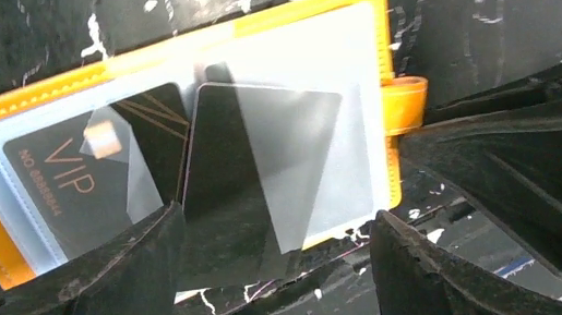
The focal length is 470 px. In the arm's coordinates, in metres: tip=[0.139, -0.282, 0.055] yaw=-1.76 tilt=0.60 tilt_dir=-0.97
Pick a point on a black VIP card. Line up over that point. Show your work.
Black VIP card: at (94, 189)
Where the gripper would land: (242, 176)
Offset right in the image ≈ -0.050 m
Offset up in the image ≈ 0.006 m (as if seen from straight overhead; perspective puts the point's pixel below the landing spot)
Image right, in the arm's axes = (cos(yaw), sin(yaw)) = (cos(-1.76), sin(-1.76)) = (-0.188, -0.982)
Image up, in the arm's axes = (-sin(yaw), cos(yaw)) = (0.982, -0.188)
Move = offset right × image right + offset up × image up = -0.050 × (-0.188, -0.982) + 0.006 × (0.982, -0.188) = (0.015, 0.048) m
New position = tip + move = (0.139, -0.282) + (0.015, 0.048) = (0.154, -0.234) m
Length of the move = √(0.015² + 0.048²) = 0.050 m
Lined up already (within 0.02 m)? 0.050 ≥ 0.02, so no
